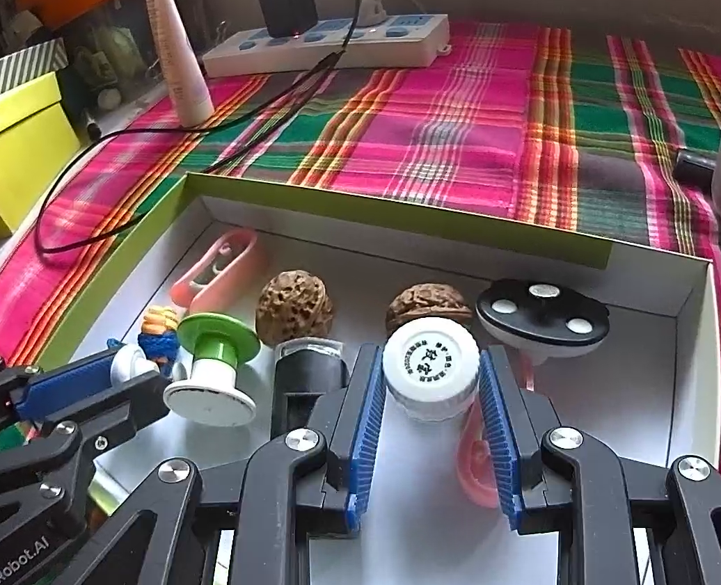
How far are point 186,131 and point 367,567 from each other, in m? Approximately 0.323m.
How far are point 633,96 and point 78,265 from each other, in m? Approximately 0.408m.
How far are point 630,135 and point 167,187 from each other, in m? Approximately 0.310m.
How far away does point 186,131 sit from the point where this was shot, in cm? Approximately 31.1cm.
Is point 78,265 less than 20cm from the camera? No.
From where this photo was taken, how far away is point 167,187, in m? Approximately 0.276m.
